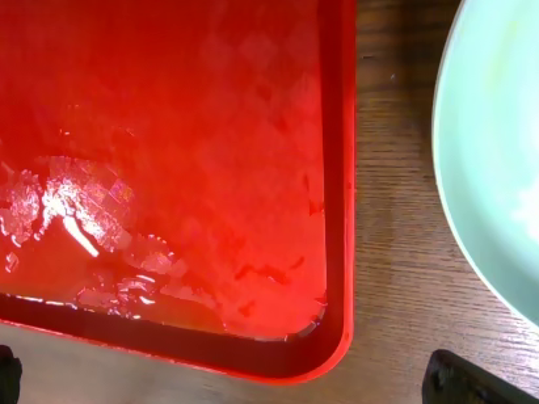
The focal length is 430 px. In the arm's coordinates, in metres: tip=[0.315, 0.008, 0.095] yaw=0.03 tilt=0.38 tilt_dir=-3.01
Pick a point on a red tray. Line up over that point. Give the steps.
Red tray: at (79, 148)
Going straight down, the gripper lands at: (311, 195)
Gap right in the picture ≈ -0.121 m
Gap up in the picture ≈ 0.005 m
Picture right, in the arm's axes = (cos(yaw), sin(yaw)) = (cos(0.03), sin(0.03)) = (1.000, 0.030)
Picture up, in the arm's axes = (-sin(yaw), cos(yaw)) = (-0.030, 1.000)
Move = gap right * picture right + gap up * picture up = -0.121 * (1.000, 0.030) + 0.005 * (-0.030, 1.000) = (-0.121, 0.001) m
New position = tip + move = (0.315, 0.008) + (-0.121, 0.001) = (0.194, 0.009) m
Length of the move = sqrt((-0.121)^2 + 0.001^2) = 0.121 m
Lined up already (within 0.02 m)? 0.121 >= 0.02, so no
